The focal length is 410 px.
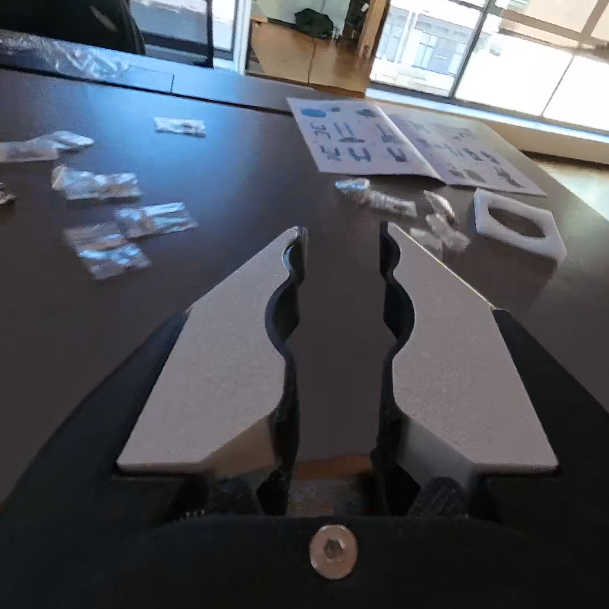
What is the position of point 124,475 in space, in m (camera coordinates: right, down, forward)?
(-0.027, 0.025, 0.069)

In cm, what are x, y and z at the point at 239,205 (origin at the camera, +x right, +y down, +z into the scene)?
(-6.6, -11.0, 44.0)

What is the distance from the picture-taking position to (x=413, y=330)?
0.087 m

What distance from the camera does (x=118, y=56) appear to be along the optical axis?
691mm

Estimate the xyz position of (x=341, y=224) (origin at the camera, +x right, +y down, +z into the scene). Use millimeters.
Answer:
(45, -94, 452)

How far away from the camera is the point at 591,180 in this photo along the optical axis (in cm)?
407.3

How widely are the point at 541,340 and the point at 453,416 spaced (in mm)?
366

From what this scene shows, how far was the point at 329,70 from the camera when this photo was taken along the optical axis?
2.922 meters

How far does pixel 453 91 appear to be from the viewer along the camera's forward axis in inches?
150.63

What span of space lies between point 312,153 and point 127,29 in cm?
64.1

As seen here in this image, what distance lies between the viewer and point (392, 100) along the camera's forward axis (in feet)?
11.391

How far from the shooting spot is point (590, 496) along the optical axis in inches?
2.29

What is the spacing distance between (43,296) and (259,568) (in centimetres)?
31.2

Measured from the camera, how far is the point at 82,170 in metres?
0.430

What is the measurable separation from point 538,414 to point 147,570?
62 millimetres

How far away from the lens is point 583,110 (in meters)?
4.222
